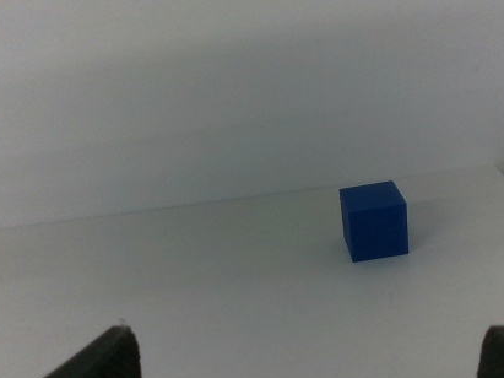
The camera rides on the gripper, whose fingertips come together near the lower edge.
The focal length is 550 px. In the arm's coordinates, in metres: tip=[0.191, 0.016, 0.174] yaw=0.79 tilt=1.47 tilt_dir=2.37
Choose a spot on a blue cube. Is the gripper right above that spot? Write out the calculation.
Blue cube: pixel (373, 220)
Spot straight below the gripper: below the image
Offset right in the image: about 0.057 m
Offset up in the image: about 0.330 m
Image right, in the arm's axes = (cos(yaw), sin(yaw)) = (cos(0.79), sin(0.79)) = (0.704, 0.710)
Image up, in the arm's axes = (-sin(yaw), cos(yaw)) = (-0.710, 0.704)
Move = offset right * image right + offset up * image up = 0.057 * (0.704, 0.710) + 0.330 * (-0.710, 0.704) = (-0.194, 0.273) m
New position = tip + move = (0.191, 0.016) + (-0.194, 0.273) = (-0.003, 0.289) m
Distance to move = sqrt((-0.194)^2 + 0.273^2) = 0.335 m
Lined up (within 0.02 m)? 0.335 >= 0.02, so no
